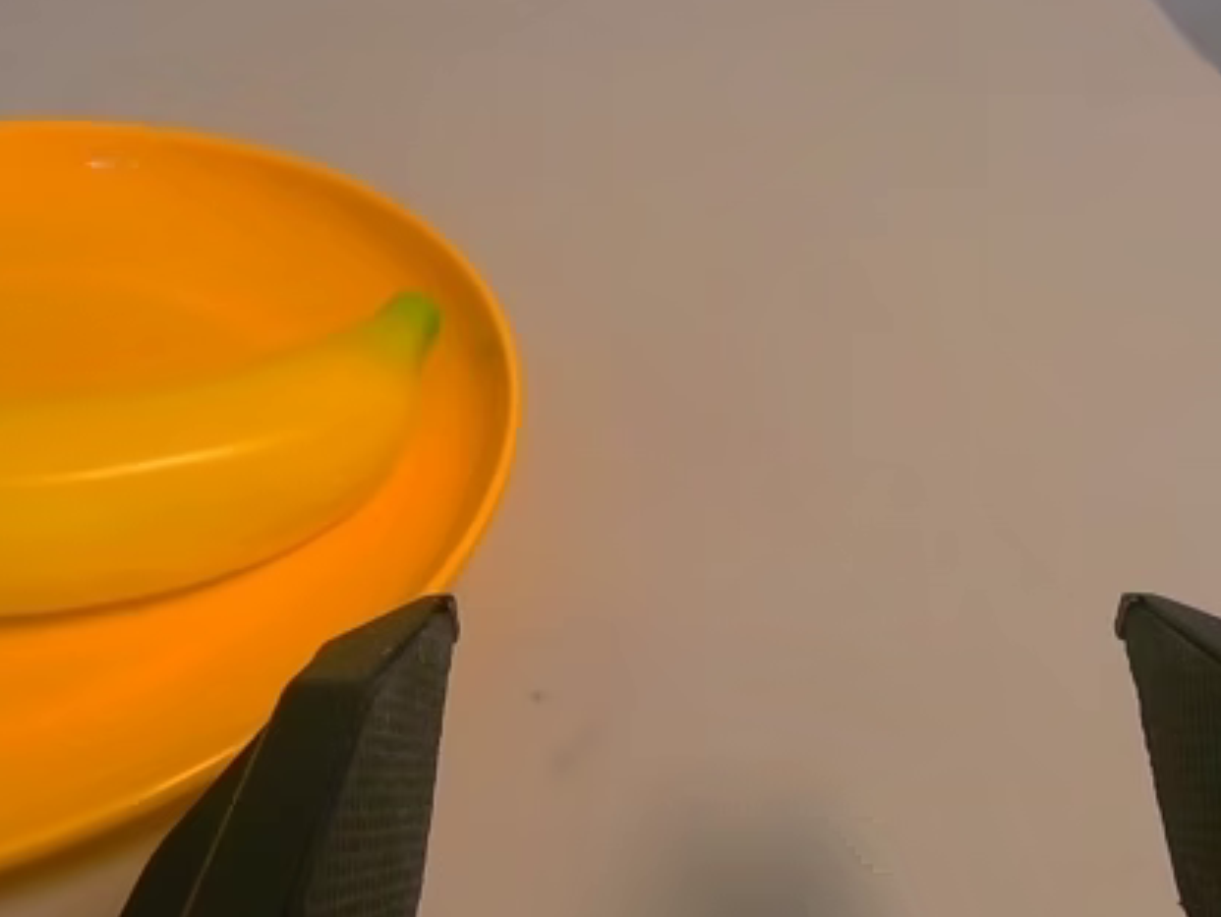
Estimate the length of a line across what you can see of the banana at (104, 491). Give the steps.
True span ≈ 3.3 cm
Edges: (89, 397), (123, 601)
Span in pixels = √((123 − 89)² + (601 − 397)²) = 207 px
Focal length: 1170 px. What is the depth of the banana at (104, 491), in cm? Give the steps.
Depth = focal length × true span ÷ span in pixels = 1170 × 3.3 ÷ 207 = 18.7 cm
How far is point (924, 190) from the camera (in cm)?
32.6
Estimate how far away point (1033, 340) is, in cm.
27.7
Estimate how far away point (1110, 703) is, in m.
0.201
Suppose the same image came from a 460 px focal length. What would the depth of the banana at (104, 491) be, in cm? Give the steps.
Depth = focal length × true span ÷ span in pixels = 460 × 3.3 ÷ 207 = 7.3 cm
